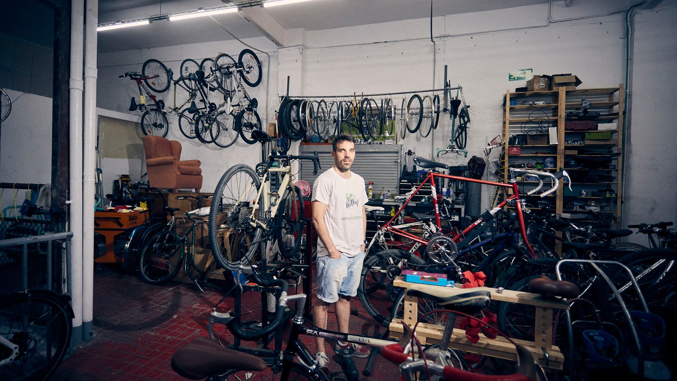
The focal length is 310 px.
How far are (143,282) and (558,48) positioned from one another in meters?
7.53

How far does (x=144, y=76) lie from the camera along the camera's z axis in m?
7.17

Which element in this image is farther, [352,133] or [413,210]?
[352,133]

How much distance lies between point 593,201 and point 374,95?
4.20 meters

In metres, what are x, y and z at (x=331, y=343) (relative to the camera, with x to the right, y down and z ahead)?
(-0.06, 1.36, 2.76)

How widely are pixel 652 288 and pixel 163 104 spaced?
865 cm

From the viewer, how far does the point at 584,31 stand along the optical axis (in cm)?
523

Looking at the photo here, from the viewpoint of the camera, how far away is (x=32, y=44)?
7.07 meters

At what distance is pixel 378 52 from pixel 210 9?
3152 millimetres

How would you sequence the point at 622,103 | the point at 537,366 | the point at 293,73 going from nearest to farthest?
the point at 537,366, the point at 622,103, the point at 293,73

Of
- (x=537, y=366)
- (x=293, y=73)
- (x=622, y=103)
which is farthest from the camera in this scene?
(x=293, y=73)

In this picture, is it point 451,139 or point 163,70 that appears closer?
point 451,139

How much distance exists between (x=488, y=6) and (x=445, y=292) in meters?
5.97

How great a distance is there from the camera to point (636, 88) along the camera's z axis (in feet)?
16.4

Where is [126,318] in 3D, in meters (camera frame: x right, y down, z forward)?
(-2.13, 1.29, 3.11)

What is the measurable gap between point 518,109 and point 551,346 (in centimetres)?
476

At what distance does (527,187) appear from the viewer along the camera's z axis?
17.9 ft

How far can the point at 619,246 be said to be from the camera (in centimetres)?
395

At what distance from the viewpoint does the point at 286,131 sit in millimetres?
5988

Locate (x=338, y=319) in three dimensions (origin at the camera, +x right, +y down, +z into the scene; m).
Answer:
(0.00, 1.00, 2.39)

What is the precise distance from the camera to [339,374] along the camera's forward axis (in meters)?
1.82

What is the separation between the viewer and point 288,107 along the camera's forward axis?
593 centimetres

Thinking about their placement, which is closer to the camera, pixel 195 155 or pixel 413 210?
pixel 413 210
